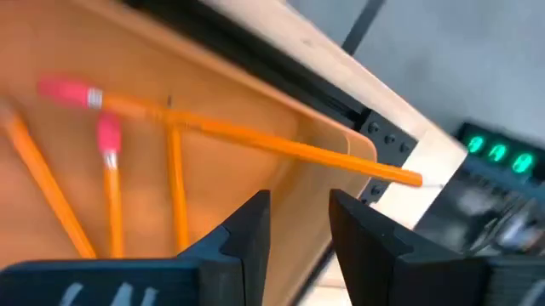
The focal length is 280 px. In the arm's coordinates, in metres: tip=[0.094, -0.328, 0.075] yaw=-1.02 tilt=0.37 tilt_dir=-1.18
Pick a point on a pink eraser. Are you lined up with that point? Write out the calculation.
Pink eraser: at (108, 127)
Spot straight below the gripper: (248, 133)
Offset right in the picture ~ -0.077 m
Offset up in the picture ~ 0.017 m
Picture right, in the arm's axes = (cos(yaw), sin(yaw)) = (cos(-1.02), sin(-1.02)) = (0.523, -0.852)
Picture up, in the arm's axes = (-sin(yaw), cos(yaw)) = (0.852, 0.523)
Move = offset right * picture right + offset up * picture up = -0.077 * (0.523, -0.852) + 0.017 * (0.852, 0.523) = (-0.026, 0.074) m
Goal = tip + move = (0.094, -0.328) + (-0.026, 0.074) = (0.068, -0.254) m
Distance to move = sqrt((-0.026)**2 + 0.074**2) = 0.078 m
Lined up (within 0.02 m)? 0.078 >= 0.02, so no
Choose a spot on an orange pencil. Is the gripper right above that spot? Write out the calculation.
Orange pencil: at (25, 147)
Spot straight below the gripper: (248, 133)
Offset right in the picture ~ -0.115 m
Offset up in the picture ~ 0.010 m, after correcting for the viewing angle (in raw pixels, the point is below the landing spot)
Picture right, in the arm's axes = (cos(yaw), sin(yaw)) = (cos(-1.02), sin(-1.02)) = (0.523, -0.852)
Picture up, in the arm's axes = (-sin(yaw), cos(yaw)) = (0.852, 0.523)
Move = offset right * picture right + offset up * picture up = -0.115 * (0.523, -0.852) + 0.010 * (0.852, 0.523) = (-0.052, 0.103) m
Goal = tip + move = (0.094, -0.328) + (-0.052, 0.103) = (0.042, -0.225) m
Distance to move = sqrt((-0.052)**2 + 0.103**2) = 0.115 m
Lined up (within 0.02 m)? 0.115 >= 0.02, so no
